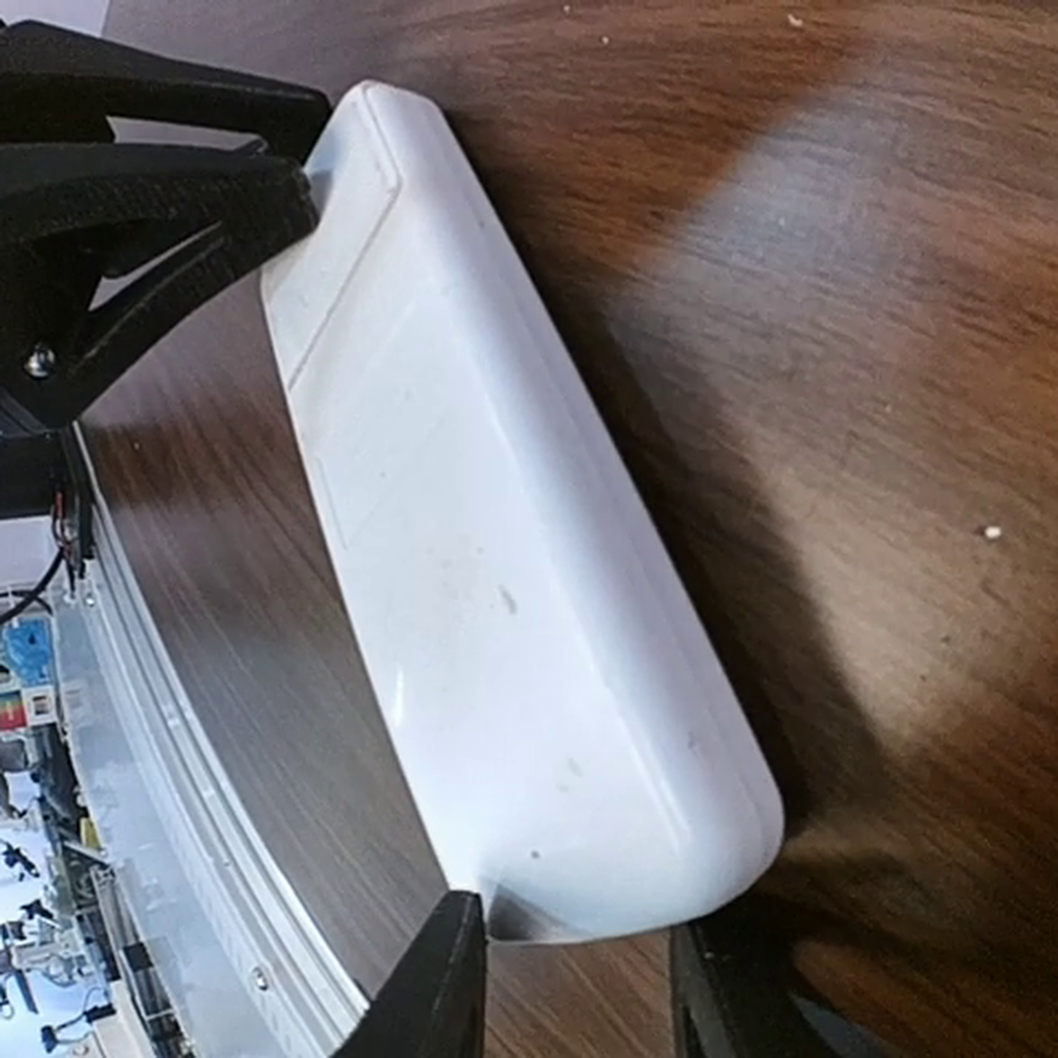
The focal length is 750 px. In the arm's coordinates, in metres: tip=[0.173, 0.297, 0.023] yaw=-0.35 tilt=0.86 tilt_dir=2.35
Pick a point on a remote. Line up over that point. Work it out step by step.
Remote: at (490, 552)
Where the gripper would land: (577, 924)
Error right in the picture ≈ -0.007 m
Error up in the picture ≈ 0.052 m
Picture right, in the arm's axes = (cos(yaw), sin(yaw)) = (cos(-0.35), sin(-0.35)) = (0.939, -0.343)
Picture up, in the arm's axes = (-sin(yaw), cos(yaw)) = (0.343, 0.939)
Move = error right · picture right + error up · picture up = -0.007 · (0.939, -0.343) + 0.052 · (0.343, 0.939) = (0.011, 0.051) m
Target = tip + move = (0.173, 0.297) + (0.011, 0.051) = (0.184, 0.348) m
Length of the move = √(0.011² + 0.051²) = 0.052 m
Lined up already (within 0.02 m)? 0.052 ≥ 0.02, so no
